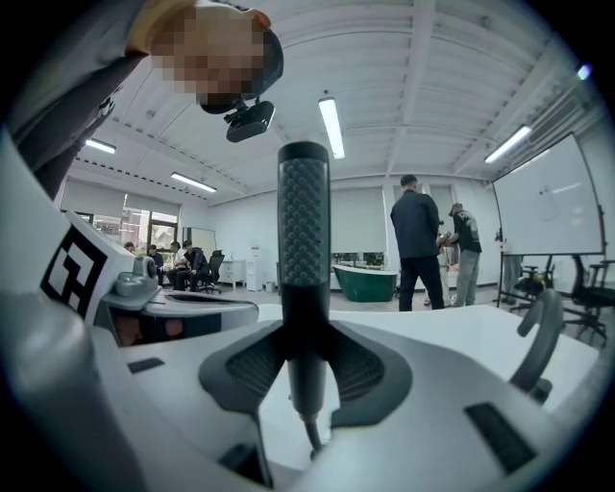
Q1. closer to camera: the spot at pixel column 212, row 207 or the spot at pixel column 364, row 317?
A1. the spot at pixel column 364, row 317

Q2. How much distance separates the camera from the spot at pixel column 235, row 249?
A2. 399 centimetres

Q3. Now determine: the spot at pixel column 399, row 129 or the spot at pixel column 309, row 267, which is farther from the camera?
A3. the spot at pixel column 399, row 129

